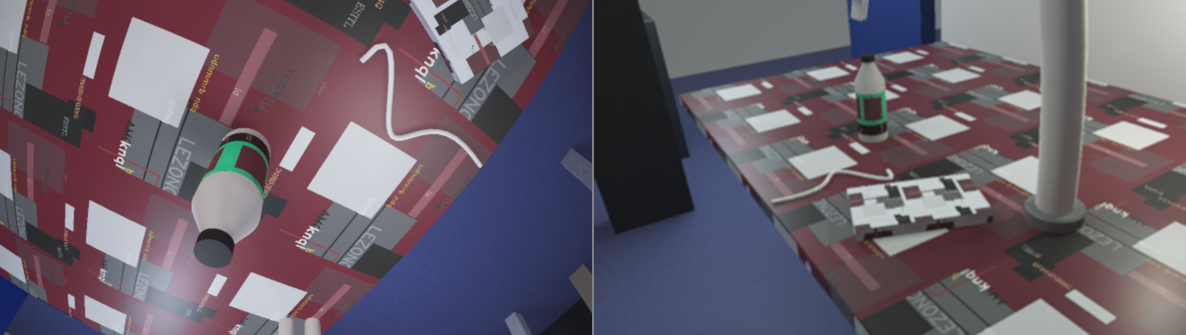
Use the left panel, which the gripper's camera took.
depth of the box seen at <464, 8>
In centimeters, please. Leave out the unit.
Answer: 28
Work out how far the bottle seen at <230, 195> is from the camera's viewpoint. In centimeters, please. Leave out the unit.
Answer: 25
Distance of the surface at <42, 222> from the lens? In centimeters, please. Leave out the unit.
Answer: 44
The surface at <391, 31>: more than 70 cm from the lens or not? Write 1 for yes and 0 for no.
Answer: 0
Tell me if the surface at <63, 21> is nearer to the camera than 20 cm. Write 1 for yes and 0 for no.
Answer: 0
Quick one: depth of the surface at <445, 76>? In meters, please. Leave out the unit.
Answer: 0.34
